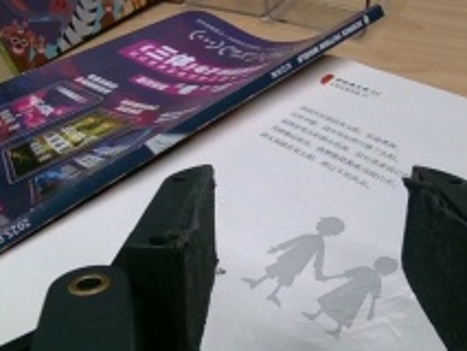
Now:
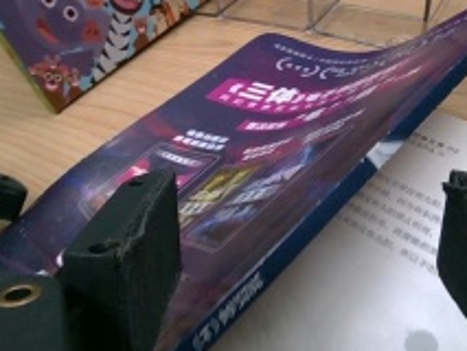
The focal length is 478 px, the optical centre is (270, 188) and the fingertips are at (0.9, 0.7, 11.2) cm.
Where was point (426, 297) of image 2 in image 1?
[340, 194]
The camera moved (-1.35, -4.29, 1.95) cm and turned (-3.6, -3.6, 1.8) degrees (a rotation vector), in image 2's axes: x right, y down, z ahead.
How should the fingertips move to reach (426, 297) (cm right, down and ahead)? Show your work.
Same point in image 1: (340, 194)
Lens distortion: small
With the camera's turn undone = (340, 194) rotated by (3.6, 3.6, -1.8) degrees = (371, 161)
Parallax in y = 161 − 297 = -136 px
Pixels from centre = 161 − 188 = -27 px
Depth = (focal length × move down − pixels from centre × move ahead) ÷ parallax = (478 × (-4.29) − (-27) × 1.95) ÷ (-136) = (-2050.62 − (-52.65)) ÷ (-136) = -1997.97 ÷ (-136) = 14.7 cm
Right of the camera = (x − centre x) × depth ÷ focal length = (426 − 270) × 14.7 ÷ 478 = 4.8 cm
Down from the camera = (y − centre y) × depth ÷ focal length = (297 − 188) × 14.7 ÷ 478 = 3.4 cm
Offset = (right, down, depth) − fingertips = (4.8, 3.4, 14.7) − (0.9, 0.7, 11.2) = (3.9, 2.7, 3.5) cm
Between the fingers? no
